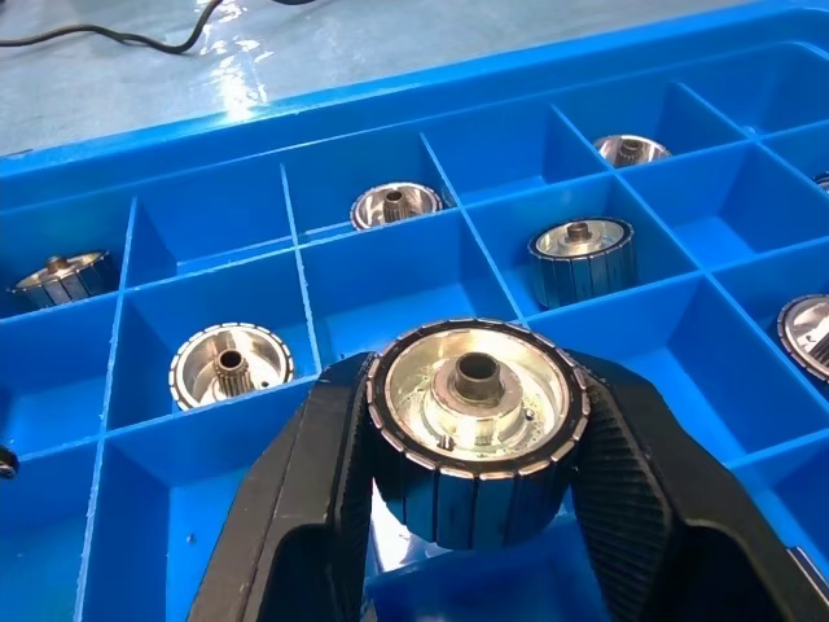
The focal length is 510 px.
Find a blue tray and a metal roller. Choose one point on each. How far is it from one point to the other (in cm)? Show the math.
Blue tray: at (134, 525), depth ≈ 12.3 cm
Metal roller: at (479, 407), depth ≈ 7.8 cm
Offset in the image plane ≈ 8.6 cm
Depth offset = 12.3 − 7.8 = 4.5 cm
Total distance = √(offset in the image plane² + depth offset²) = √(8.6² + 4.5²) = 9.7 cm
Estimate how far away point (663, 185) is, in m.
0.187
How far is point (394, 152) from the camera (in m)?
0.193
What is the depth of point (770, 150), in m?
0.177
